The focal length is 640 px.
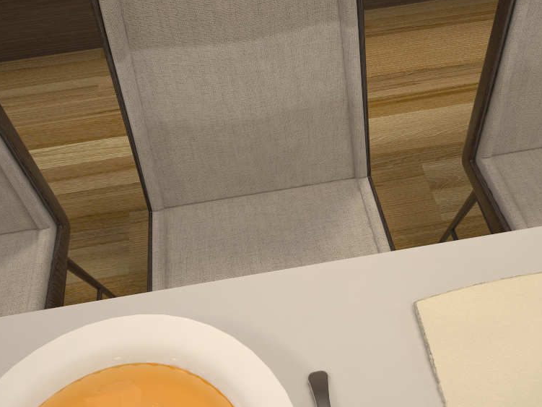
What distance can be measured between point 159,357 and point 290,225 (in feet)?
1.64

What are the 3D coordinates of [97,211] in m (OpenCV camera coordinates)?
(-0.46, 0.02, 1.74)

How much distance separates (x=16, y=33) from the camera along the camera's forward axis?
81.8 inches

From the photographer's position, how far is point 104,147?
1.88 m

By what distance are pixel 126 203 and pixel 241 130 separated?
0.81m

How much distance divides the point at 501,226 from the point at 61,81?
153cm

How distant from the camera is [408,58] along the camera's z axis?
78.8 inches

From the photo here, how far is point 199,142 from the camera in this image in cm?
103

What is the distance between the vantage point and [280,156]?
1.07 m

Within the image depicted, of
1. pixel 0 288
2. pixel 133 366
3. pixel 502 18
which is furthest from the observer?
pixel 0 288

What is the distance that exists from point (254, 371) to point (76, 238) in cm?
120

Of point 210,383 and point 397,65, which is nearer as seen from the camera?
point 210,383

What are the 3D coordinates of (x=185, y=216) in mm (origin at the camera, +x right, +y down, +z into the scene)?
(-148, 22, 1127)

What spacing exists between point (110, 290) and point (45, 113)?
2.31ft

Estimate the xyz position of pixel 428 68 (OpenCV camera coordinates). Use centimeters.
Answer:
(49, -42, 197)

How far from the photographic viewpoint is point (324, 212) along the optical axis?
3.61 feet

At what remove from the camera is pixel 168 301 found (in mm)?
682

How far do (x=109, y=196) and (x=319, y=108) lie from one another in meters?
0.92

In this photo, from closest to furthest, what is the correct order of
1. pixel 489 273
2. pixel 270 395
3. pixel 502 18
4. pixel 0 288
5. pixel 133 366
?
pixel 270 395
pixel 133 366
pixel 489 273
pixel 502 18
pixel 0 288

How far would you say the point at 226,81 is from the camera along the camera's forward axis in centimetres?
94

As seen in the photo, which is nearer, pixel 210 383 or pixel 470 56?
pixel 210 383

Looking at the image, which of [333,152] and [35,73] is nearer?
[333,152]

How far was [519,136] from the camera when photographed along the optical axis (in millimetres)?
1122
